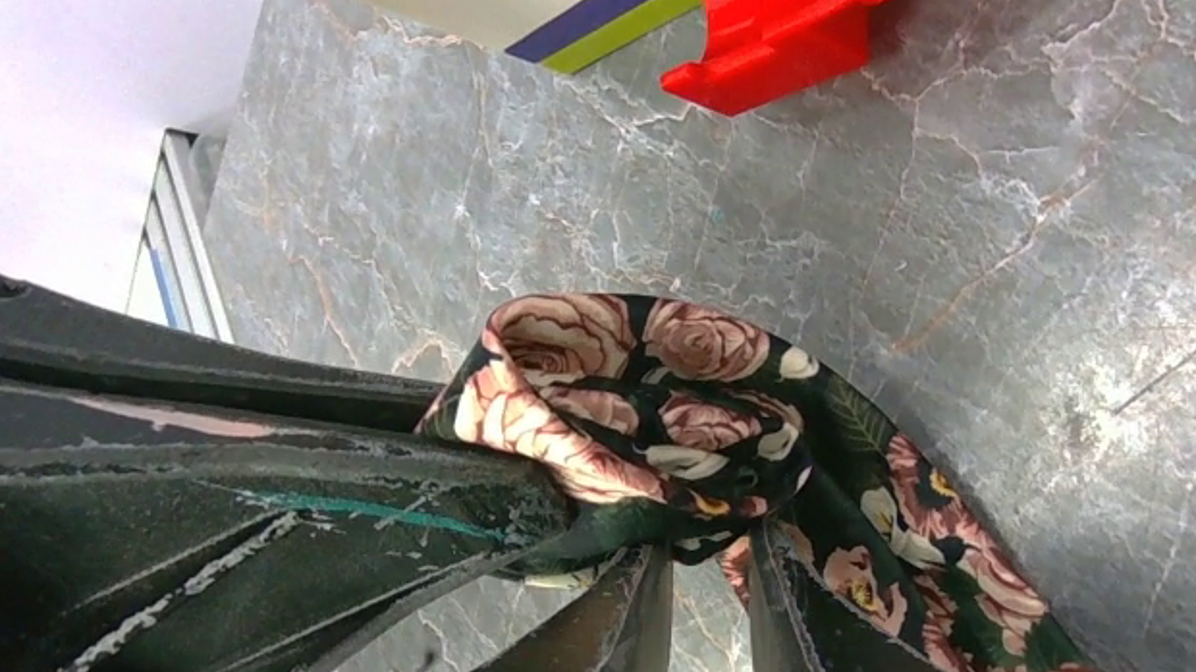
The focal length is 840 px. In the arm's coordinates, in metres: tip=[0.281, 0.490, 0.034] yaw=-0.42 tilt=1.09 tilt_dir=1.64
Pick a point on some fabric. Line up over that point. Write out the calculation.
Fabric: pixel (695, 431)
Where the gripper would land: (787, 529)
Offset right in the image ≈ 0.010 m, ignoring height (the point only appears left of the landing spot because of the viewpoint)
Offset up in the image ≈ 0.020 m
Image right, in the arm's axes = (cos(yaw), sin(yaw)) = (cos(-0.42), sin(-0.42)) = (0.913, -0.408)
Image up, in the arm's axes = (-sin(yaw), cos(yaw)) = (0.408, 0.913)
Move = offset right × image right + offset up × image up = 0.010 × (0.913, -0.408) + 0.020 × (0.408, 0.913) = (0.017, 0.014) m
New position = tip + move = (0.281, 0.490) + (0.017, 0.014) = (0.298, 0.504) m
Length of the move = √(0.017² + 0.014²) = 0.022 m
Lined up to begin with (within 0.02 m)? 0.022 ≥ 0.02, so no
